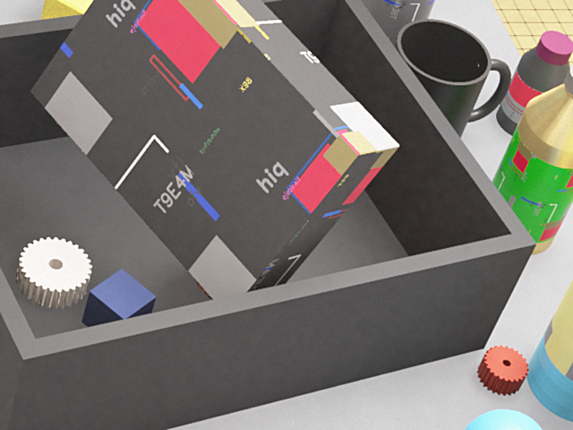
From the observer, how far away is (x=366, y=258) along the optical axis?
4.708 ft

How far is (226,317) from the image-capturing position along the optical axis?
1201 millimetres

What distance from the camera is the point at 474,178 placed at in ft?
4.438

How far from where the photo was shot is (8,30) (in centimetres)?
133.9

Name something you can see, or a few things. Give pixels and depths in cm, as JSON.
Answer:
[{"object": "bottle", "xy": [535, 76], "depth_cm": 154.4}, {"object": "gear", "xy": [502, 370], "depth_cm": 136.7}]

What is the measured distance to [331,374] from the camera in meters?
1.323

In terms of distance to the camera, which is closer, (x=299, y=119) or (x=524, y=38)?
(x=299, y=119)

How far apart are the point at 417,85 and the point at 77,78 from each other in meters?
0.277

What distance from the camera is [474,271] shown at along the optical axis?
4.292ft

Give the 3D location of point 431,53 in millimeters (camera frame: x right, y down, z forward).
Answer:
(122, -136, 1531)

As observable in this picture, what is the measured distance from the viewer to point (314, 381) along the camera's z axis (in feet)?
4.324

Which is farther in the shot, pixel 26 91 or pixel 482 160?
pixel 482 160

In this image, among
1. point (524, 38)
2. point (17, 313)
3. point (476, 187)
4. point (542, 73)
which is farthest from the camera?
point (524, 38)

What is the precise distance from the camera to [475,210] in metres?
1.356

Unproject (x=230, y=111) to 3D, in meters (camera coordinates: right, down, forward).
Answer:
(-0.038, -0.070, 1.230)

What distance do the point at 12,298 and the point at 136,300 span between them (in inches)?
6.03

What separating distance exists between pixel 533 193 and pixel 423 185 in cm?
9.3

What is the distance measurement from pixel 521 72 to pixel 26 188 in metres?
0.442
